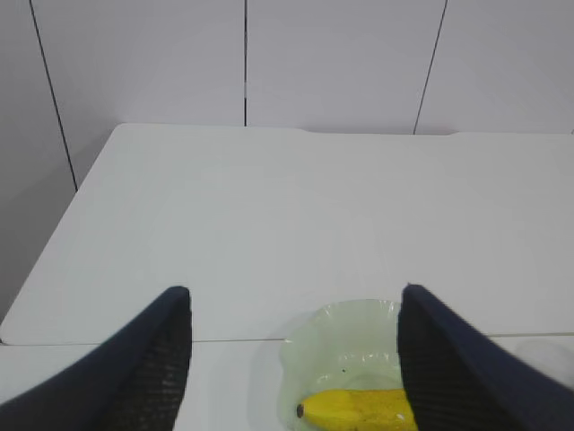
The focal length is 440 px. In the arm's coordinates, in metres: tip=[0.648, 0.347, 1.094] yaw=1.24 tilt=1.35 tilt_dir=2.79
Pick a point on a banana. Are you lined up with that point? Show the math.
Banana: pixel (359, 409)
Where the gripper would land if lowered vertically: below the image
Offset right in the image ≈ 0.090 m
Offset up in the image ≈ 0.154 m
Image right, in the arm's axes = (cos(yaw), sin(yaw)) = (cos(1.24), sin(1.24)) = (0.325, 0.946)
Image up, in the arm's axes = (-sin(yaw), cos(yaw)) = (-0.946, 0.325)
Move = offset right · image right + offset up · image up = 0.090 · (0.325, 0.946) + 0.154 · (-0.946, 0.325) = (-0.116, 0.135) m
New position = tip + move = (0.648, 0.347) + (-0.116, 0.135) = (0.532, 0.482) m
Length of the move = √((-0.116)² + 0.135²) = 0.178 m
Lined up (within 0.02 m)? 0.178 ≥ 0.02, so no
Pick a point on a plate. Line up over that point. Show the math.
Plate: pixel (341, 328)
Where the gripper would land if lowered vertically: below the image
Offset right in the image ≈ 0.082 m
Offset up in the image ≈ 0.247 m
Image right, in the arm's axes = (cos(yaw), sin(yaw)) = (cos(1.24), sin(1.24)) = (0.325, 0.946)
Image up, in the arm's axes = (-sin(yaw), cos(yaw)) = (-0.946, 0.325)
Move = offset right · image right + offset up · image up = 0.082 · (0.325, 0.946) + 0.247 · (-0.946, 0.325) = (-0.207, 0.158) m
New position = tip + move = (0.648, 0.347) + (-0.207, 0.158) = (0.441, 0.505) m
Length of the move = √((-0.207)² + 0.158²) = 0.260 m
Lined up to begin with (within 0.02 m)? 0.260 ≥ 0.02, so no
